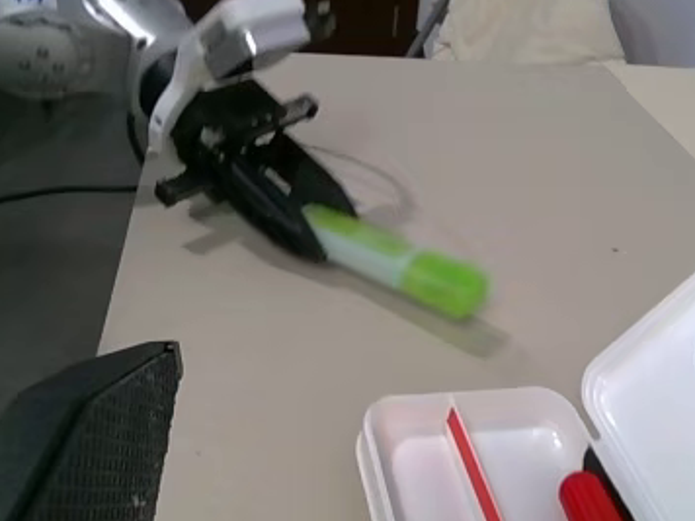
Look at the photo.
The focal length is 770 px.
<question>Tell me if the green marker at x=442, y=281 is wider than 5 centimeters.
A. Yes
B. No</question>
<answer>B</answer>
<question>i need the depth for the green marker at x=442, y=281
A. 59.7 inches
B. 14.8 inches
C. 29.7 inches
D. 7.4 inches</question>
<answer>B</answer>
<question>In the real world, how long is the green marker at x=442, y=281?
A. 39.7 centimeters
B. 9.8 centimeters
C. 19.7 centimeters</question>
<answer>B</answer>
